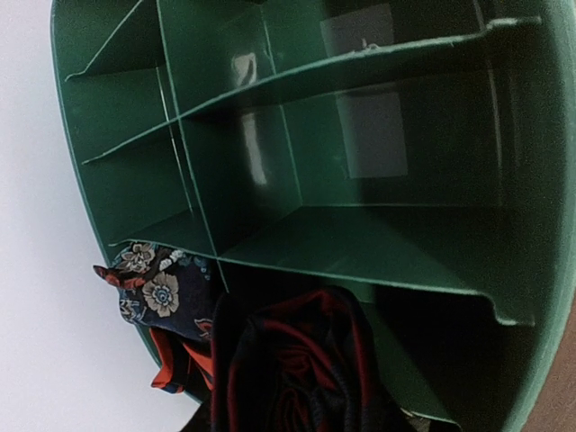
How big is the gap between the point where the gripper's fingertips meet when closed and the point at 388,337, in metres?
0.063

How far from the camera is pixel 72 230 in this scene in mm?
211

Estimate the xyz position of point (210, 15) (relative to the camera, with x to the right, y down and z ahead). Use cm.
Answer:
(-3.7, -9.2, 10.7)

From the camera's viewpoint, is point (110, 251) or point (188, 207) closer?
point (110, 251)

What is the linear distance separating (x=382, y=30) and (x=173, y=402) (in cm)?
40.2

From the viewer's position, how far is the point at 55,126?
18.6 cm

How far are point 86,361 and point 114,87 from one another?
24.2 centimetres

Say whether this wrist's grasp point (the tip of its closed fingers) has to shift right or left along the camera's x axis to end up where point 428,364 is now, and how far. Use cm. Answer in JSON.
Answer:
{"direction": "right", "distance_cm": 5.7}

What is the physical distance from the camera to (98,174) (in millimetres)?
173

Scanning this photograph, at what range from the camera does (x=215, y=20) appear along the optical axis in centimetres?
11.0

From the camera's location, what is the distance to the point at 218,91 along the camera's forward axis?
0.117 m

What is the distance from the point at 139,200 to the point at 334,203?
13.8 centimetres

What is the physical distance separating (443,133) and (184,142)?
10.5 centimetres

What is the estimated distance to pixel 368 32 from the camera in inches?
4.48

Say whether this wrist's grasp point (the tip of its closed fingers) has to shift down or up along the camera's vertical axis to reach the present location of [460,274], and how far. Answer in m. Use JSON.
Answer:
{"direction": "up", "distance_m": 0.039}

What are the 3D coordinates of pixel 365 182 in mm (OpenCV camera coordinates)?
(34, -21, 144)

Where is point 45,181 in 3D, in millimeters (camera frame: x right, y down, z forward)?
(-204, -36, 187)

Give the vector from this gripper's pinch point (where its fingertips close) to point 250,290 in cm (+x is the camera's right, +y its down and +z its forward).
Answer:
(-2.2, -2.3, 4.4)

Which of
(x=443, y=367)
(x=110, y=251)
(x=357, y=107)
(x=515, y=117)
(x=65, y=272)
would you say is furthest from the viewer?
(x=65, y=272)

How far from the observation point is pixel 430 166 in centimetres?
12.2

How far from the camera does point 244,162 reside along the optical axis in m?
0.135

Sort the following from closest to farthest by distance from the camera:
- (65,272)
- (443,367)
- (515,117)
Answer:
(515,117) < (443,367) < (65,272)

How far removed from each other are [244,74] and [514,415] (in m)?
0.162

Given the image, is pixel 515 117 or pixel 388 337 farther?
pixel 388 337

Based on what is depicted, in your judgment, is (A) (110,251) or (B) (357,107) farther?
(A) (110,251)

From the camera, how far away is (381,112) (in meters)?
0.126

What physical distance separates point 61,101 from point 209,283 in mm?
157
